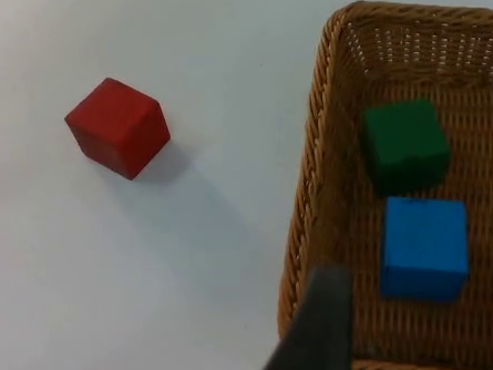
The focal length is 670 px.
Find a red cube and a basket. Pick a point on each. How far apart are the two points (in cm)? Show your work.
Red cube: at (117, 125), depth ≈ 49.5 cm
Basket: at (454, 10), depth ≈ 53.2 cm
Difference across the image ≈ 27.0 cm
Depth difference = 53.2 − 49.5 = 3.7 cm
Straight-line distance = √(difference across the image² + depth difference²) = √(27.0² + 3.7²) = 27.3 cm
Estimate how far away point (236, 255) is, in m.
0.487
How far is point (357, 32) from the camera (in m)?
0.540
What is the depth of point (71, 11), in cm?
63.8
